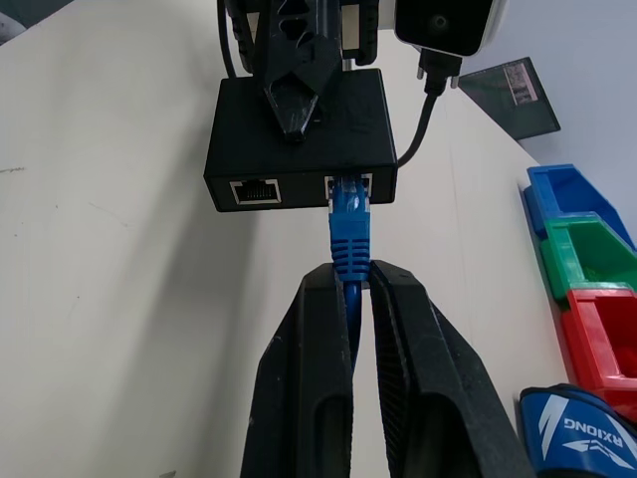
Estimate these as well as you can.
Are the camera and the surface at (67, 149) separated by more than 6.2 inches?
Yep
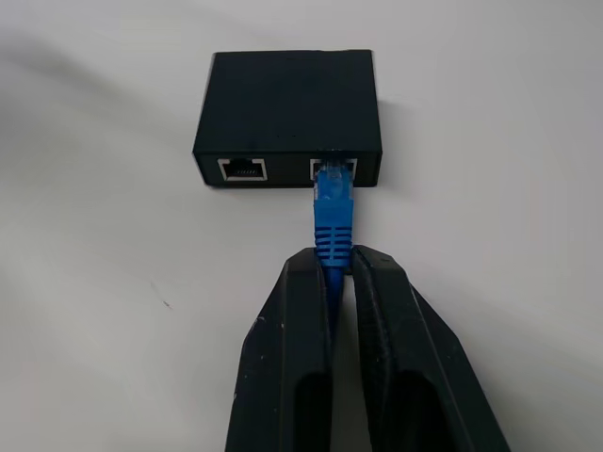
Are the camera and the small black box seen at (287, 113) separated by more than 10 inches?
Nope
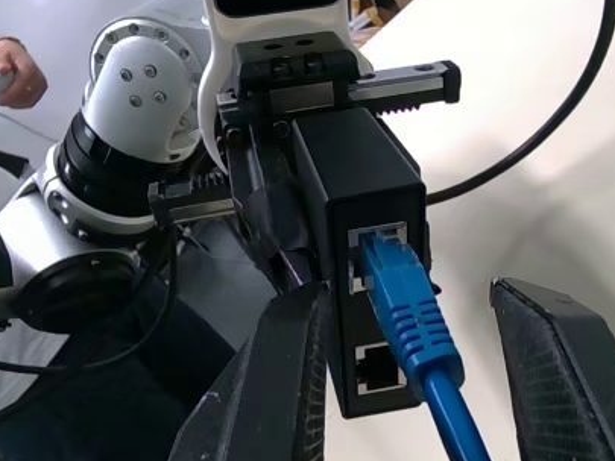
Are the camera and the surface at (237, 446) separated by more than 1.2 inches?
Yep
